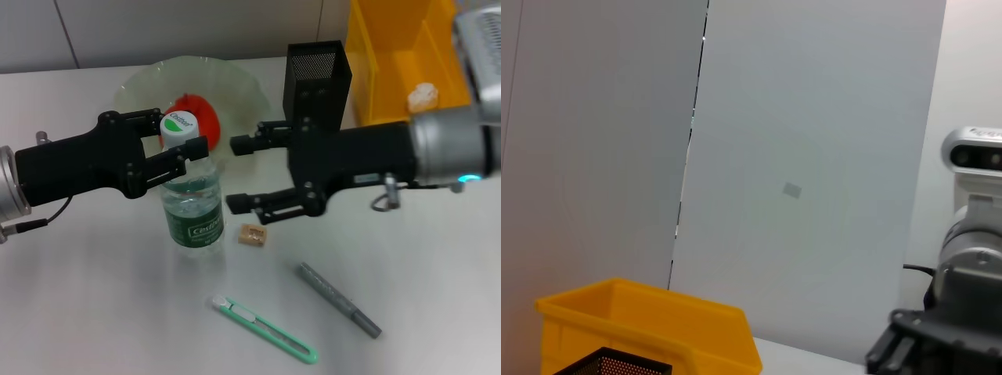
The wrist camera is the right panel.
Check if pixel column 544, row 206 is closer to camera than pixel column 821, row 181. Answer: yep
Can you tell how far pixel column 550, row 286 is from the camera, in cm? Tell me briefly. Answer: 57.4 cm or so.
pixel column 943, row 61 or pixel column 594, row 18 nearer to camera
Answer in a sentence. Answer: Pixel column 594, row 18 is nearer the lens.
Determine whether pixel column 636, row 38 is positioned farther from the camera than pixel column 526, row 123. Answer: yep
